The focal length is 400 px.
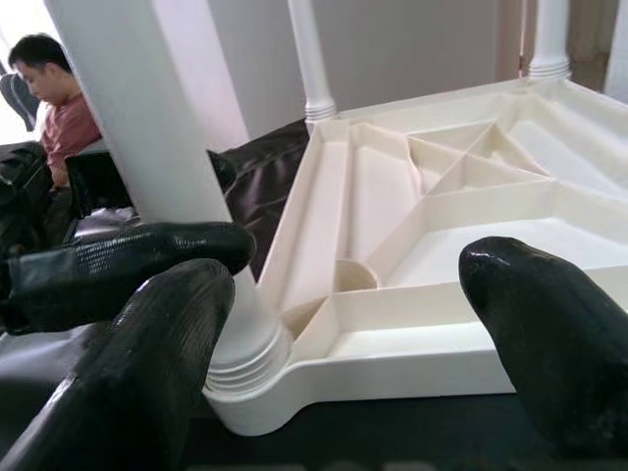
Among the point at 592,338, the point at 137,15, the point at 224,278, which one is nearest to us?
the point at 592,338

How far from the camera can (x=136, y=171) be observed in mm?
146

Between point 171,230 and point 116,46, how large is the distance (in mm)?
64

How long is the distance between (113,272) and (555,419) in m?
0.116

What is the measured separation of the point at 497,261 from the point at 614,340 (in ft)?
0.097

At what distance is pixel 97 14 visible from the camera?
12.6cm

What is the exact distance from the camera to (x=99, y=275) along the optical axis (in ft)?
0.388

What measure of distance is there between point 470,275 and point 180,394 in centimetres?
7.2

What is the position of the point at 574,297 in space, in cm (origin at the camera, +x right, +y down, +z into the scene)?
(4.5, 1.2, 6.8)

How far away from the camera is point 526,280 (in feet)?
0.254

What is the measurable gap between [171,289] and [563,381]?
0.234 feet

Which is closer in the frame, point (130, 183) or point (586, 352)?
point (586, 352)

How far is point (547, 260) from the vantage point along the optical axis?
0.080 meters

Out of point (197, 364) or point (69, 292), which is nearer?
point (197, 364)

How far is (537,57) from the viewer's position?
45.0cm

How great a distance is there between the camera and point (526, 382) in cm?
7.8

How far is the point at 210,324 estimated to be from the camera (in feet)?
0.268

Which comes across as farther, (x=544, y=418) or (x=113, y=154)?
(x=113, y=154)

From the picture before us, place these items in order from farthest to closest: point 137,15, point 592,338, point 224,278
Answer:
point 137,15
point 224,278
point 592,338

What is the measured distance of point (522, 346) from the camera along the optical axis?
0.078m

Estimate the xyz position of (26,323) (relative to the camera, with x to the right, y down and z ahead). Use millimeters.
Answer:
(-88, 28, 120)

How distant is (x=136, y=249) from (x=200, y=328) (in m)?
0.055

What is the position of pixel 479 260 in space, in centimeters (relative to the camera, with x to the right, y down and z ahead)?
(4.0, 0.7, 9.5)
